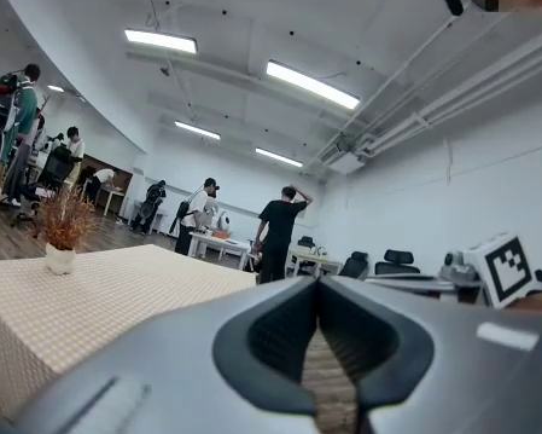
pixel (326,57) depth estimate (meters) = 1.922
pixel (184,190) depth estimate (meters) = 5.193
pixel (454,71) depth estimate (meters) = 1.107
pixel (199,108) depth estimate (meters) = 4.081
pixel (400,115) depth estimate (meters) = 2.285
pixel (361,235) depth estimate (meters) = 3.195
